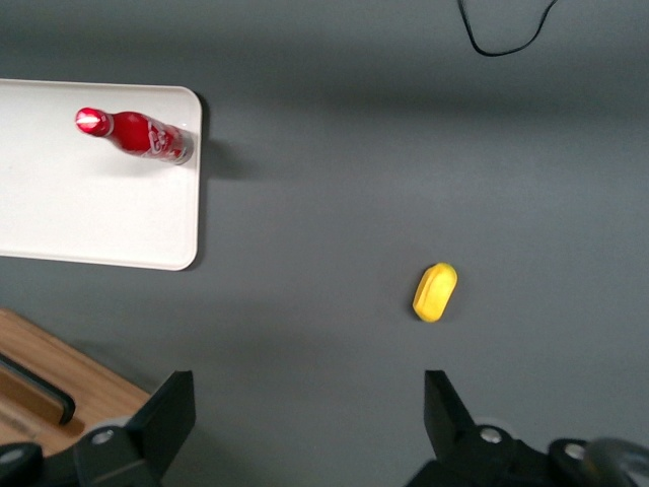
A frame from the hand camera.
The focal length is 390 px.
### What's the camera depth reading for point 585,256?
~54.3 cm.

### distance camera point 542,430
~57.0 cm.

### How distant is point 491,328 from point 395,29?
~44.1 cm.

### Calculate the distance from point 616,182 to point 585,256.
~10.8 cm.

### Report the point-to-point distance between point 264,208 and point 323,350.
~22.9 cm.

